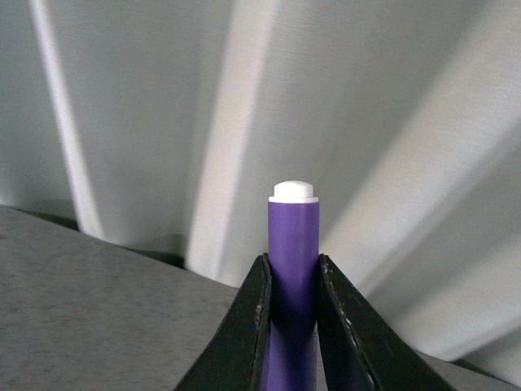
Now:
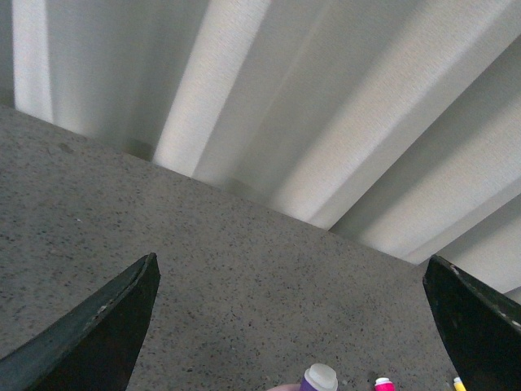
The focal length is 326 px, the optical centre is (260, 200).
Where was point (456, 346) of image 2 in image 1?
on the gripper
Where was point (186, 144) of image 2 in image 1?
hidden
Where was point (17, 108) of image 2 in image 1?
[190, 269]
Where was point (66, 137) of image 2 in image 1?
[226, 294]
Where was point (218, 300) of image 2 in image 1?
out of view
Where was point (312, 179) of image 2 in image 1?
[442, 322]
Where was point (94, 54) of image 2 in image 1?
[252, 244]
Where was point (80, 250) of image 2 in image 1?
out of view
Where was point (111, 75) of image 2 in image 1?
[262, 251]
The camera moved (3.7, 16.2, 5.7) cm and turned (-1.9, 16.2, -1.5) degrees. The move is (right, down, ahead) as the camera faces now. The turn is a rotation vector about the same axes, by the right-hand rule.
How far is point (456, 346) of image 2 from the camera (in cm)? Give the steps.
Match in image 1: it moves with the camera, so can't triangulate
Depth ≈ 8.4 cm
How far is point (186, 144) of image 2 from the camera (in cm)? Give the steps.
Match in image 1: hidden, so can't triangulate
Depth ≈ 33.4 cm
